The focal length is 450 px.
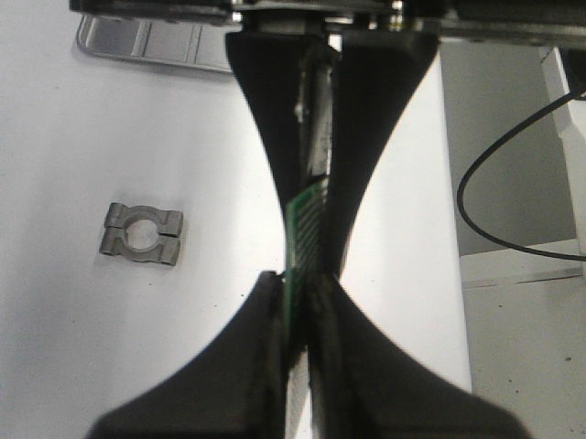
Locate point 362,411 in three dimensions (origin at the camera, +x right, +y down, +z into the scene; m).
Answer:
(0.009, 0.028, 0.060)

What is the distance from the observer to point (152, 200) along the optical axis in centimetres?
34.0

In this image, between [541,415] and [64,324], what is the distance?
0.58 metres

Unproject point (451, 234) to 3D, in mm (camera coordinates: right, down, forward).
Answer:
(125, 28, 358)

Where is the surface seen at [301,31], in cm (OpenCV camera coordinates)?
(0.2, -3.9, 10.5)

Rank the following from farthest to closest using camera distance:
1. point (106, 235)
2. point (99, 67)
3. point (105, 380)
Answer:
point (99, 67) → point (106, 235) → point (105, 380)

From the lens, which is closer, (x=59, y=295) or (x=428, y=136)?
(x=59, y=295)

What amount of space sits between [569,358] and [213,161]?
53.3 cm

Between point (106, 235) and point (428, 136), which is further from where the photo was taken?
point (428, 136)

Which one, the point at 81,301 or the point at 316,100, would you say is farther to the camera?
the point at 81,301

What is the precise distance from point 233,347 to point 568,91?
1.400 feet

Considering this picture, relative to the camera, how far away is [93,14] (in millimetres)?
124

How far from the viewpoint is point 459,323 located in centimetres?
33.1

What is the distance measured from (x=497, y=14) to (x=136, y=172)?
0.30 meters

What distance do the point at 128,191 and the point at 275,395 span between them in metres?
0.29

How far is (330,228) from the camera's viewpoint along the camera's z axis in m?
0.12

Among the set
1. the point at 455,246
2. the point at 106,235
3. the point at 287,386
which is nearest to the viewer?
the point at 287,386

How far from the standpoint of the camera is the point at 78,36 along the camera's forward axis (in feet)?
1.24

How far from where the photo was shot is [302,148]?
0.12 meters

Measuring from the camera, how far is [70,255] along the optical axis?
0.32 m

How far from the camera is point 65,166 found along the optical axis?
13.47 inches

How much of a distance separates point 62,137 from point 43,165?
2.7 cm

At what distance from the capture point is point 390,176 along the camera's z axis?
0.37m
